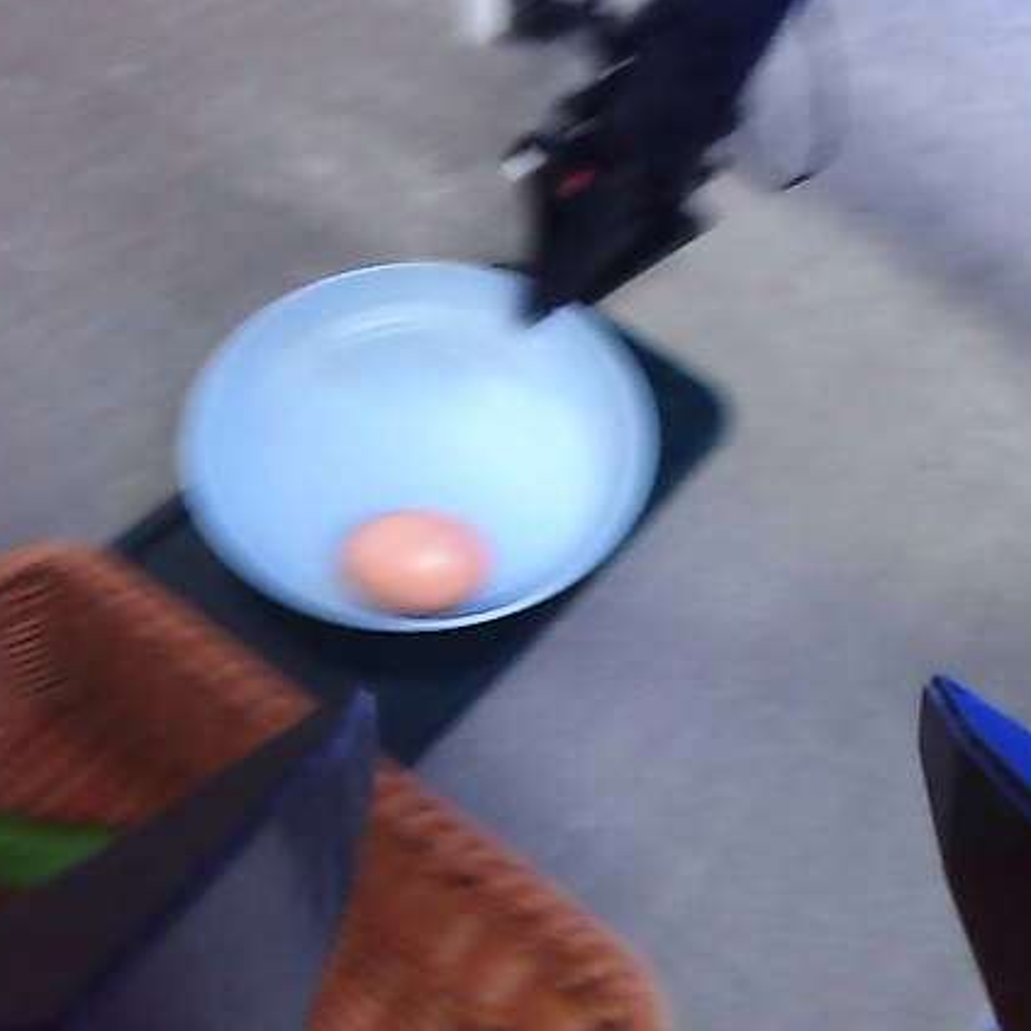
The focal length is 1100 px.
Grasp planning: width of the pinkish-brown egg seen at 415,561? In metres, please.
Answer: 0.06 metres, roughly.
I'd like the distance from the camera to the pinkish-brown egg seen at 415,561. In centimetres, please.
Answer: Estimated at 45 centimetres.
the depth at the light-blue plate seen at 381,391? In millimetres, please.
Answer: That's 549 millimetres.
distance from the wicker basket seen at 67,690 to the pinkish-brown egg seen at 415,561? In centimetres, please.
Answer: Somewhere around 14 centimetres.
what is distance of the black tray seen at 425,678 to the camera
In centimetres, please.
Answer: Depth: 46 centimetres.
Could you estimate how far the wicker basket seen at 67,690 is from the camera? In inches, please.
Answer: About 17 inches from the camera.
